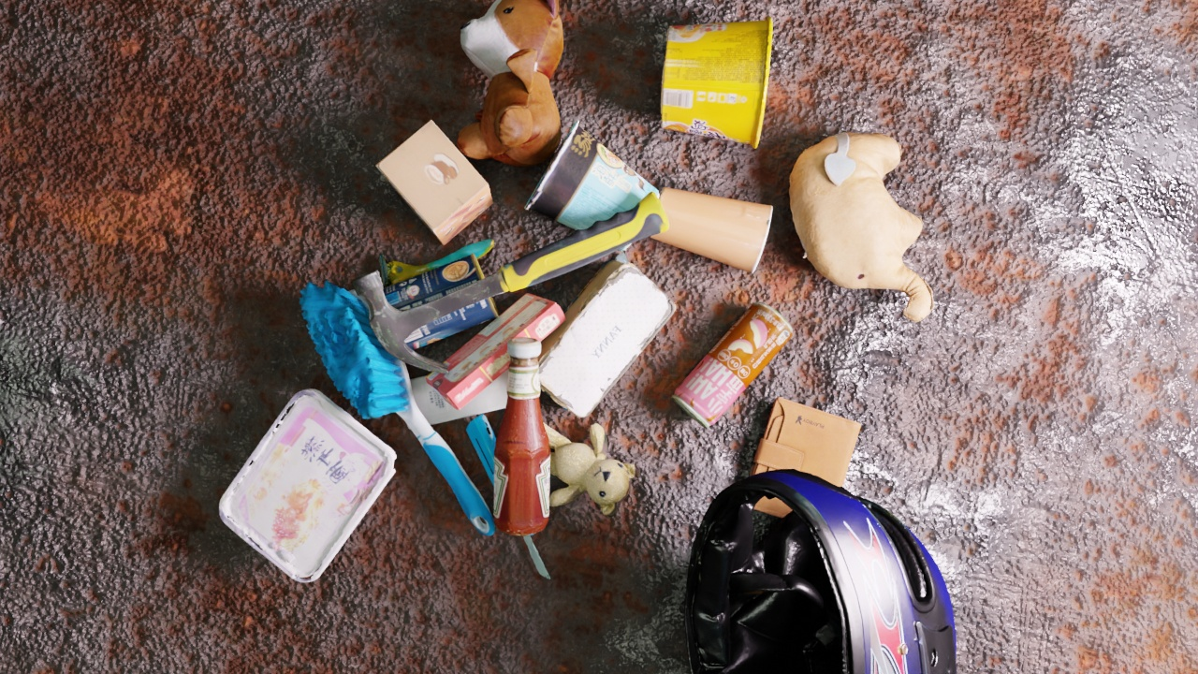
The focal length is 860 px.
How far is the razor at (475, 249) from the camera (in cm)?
96.1
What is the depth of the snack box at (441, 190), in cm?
93.1
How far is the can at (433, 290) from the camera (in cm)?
93.7
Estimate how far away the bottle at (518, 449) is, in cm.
89.5
